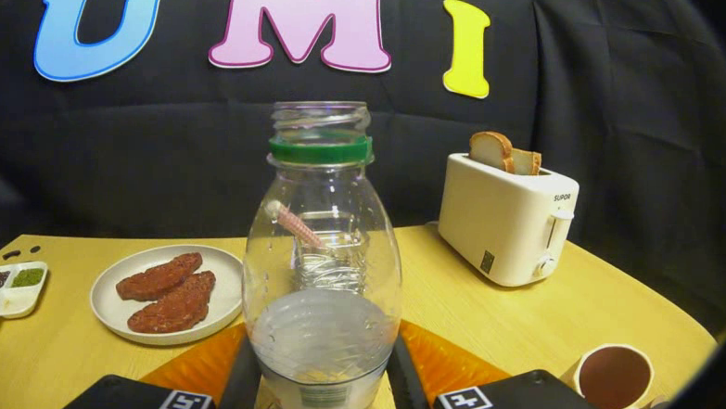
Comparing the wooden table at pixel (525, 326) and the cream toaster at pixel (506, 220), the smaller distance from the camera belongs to the wooden table.
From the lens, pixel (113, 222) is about 417mm away.
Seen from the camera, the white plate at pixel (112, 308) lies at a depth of 240mm.
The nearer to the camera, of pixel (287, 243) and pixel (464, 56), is pixel (287, 243).
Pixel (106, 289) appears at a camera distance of 257mm.
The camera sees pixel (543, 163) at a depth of 871mm.
